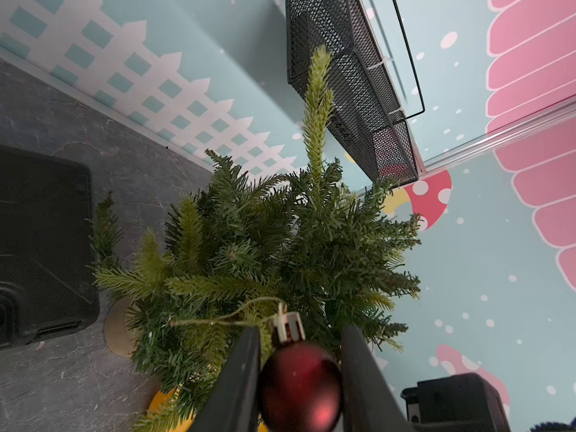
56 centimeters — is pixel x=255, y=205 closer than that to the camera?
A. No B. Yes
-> B.
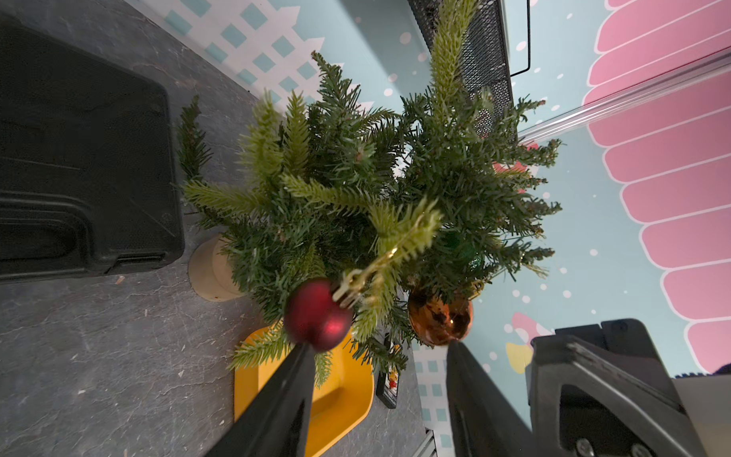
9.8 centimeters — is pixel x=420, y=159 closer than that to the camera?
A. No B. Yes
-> A.
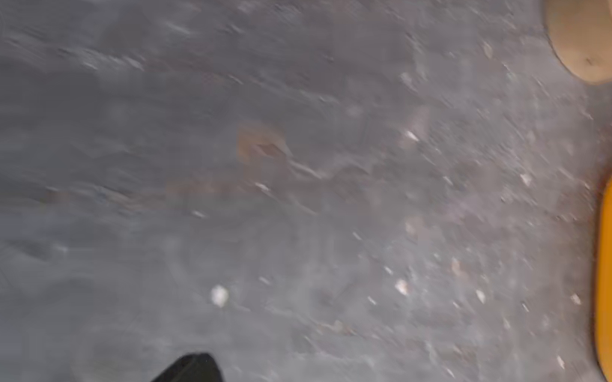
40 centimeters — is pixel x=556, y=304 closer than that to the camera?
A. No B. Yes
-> B.
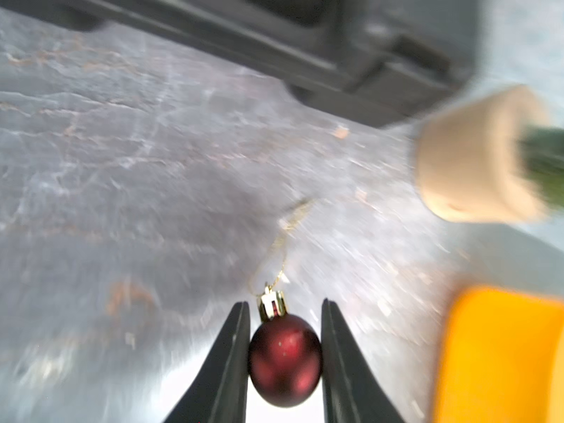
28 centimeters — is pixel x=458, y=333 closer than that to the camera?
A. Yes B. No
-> A.
